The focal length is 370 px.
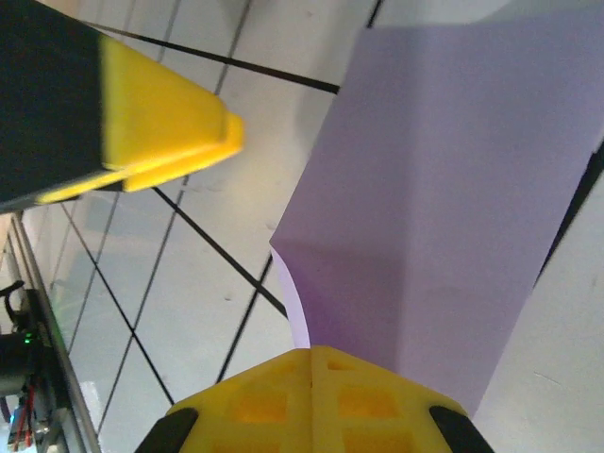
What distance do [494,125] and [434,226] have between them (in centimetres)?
3.8

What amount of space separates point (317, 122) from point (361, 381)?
5.03 inches

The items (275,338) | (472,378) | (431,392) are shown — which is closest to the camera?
(431,392)

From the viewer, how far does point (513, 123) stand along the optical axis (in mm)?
115

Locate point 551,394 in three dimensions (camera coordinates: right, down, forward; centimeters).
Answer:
(6.9, 4.5, 10.1)

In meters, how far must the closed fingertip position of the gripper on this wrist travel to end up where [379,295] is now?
0.055

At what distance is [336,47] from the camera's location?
16.9cm

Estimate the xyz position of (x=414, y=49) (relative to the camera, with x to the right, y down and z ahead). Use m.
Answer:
(0.043, -0.069, 0.142)

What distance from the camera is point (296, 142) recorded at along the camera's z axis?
180 millimetres

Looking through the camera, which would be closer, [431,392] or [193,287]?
[431,392]

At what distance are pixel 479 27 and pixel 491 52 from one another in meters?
0.011

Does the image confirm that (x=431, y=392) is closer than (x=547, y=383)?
Yes

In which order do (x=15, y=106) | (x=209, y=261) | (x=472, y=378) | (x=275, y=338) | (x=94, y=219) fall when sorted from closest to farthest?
(x=15, y=106) → (x=472, y=378) → (x=275, y=338) → (x=209, y=261) → (x=94, y=219)

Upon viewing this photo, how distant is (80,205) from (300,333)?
32.7cm

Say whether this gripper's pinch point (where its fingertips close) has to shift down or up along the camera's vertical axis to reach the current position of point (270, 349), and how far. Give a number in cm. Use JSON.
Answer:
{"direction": "down", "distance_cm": 2.2}

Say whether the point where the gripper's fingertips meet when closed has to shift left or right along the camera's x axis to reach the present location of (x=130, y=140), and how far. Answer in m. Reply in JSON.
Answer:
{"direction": "left", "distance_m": 0.049}

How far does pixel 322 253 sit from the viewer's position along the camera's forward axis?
6.31 inches

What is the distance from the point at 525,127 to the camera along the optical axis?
113 mm

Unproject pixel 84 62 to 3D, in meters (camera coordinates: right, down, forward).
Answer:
(-0.056, -0.043, 0.096)

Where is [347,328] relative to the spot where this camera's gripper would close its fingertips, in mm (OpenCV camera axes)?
(16, 4, 53)

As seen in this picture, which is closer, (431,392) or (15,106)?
(431,392)

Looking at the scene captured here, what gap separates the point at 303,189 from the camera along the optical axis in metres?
0.173

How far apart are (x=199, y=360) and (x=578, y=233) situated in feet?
0.621

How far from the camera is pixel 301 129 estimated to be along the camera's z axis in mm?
178

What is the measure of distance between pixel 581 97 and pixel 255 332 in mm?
156

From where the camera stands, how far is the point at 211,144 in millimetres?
121

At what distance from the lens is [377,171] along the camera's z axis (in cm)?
14.7
